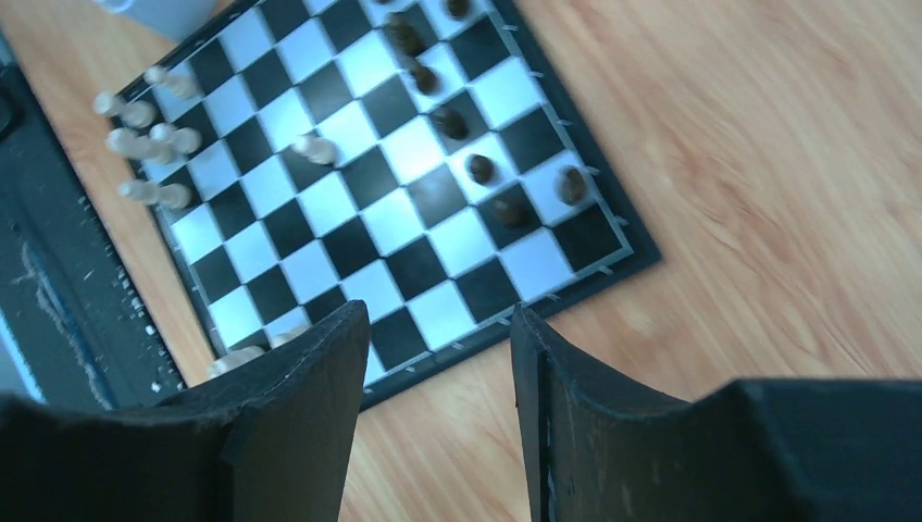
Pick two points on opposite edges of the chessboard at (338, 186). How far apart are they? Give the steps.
Physical span ≈ 27.8 cm
Endpoints: (179, 267), (557, 77)
Span in pixels = √((557 - 179)² + (267 - 77)²) = 423 px
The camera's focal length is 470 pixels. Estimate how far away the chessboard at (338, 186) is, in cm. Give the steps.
Depth = focal length × physical span / span in pixels = 470 × 27.8 / 423 = 30.9 cm
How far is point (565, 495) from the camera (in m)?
0.071
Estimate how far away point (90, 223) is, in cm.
36.2
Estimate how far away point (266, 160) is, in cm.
30.4
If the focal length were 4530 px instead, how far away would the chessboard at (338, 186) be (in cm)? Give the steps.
Depth = focal length × physical span / span in pixels = 4530 × 27.8 / 423 = 297.7 cm
